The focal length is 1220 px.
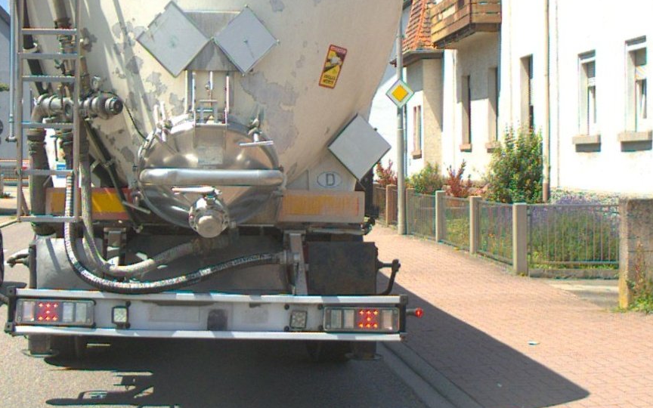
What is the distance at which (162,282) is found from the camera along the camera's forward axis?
747cm

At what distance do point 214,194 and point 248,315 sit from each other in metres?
0.75

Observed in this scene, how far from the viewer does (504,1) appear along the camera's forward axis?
27.9 metres

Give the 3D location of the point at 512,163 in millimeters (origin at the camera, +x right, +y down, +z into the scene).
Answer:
(3727, -782, 25107)

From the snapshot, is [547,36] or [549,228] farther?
[547,36]

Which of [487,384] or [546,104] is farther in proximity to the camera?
[546,104]

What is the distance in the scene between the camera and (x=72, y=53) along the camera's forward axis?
22.1ft

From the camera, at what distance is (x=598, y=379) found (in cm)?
877

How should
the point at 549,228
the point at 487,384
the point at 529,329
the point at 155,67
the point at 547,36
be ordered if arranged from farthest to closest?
the point at 547,36 → the point at 549,228 → the point at 529,329 → the point at 487,384 → the point at 155,67

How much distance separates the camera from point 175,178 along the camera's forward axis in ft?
21.8

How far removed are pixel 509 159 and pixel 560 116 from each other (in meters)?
1.37

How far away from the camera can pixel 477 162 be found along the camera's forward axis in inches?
1220

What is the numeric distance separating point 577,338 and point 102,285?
16.6 ft

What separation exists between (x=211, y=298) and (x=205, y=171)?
70 centimetres

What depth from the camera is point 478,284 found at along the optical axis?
1527 cm

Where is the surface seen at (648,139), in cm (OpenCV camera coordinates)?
(508, -98, 1988)

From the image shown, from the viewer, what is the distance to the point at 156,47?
688 centimetres

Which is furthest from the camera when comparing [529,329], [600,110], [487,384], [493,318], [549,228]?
[600,110]

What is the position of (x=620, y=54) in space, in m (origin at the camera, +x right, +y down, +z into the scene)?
(4.92, -2.42, 21.08)

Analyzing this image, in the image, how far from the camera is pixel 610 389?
832 cm

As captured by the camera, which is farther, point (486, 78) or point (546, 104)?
point (486, 78)

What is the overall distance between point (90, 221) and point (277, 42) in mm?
1488

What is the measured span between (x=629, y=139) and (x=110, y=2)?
15.1 metres
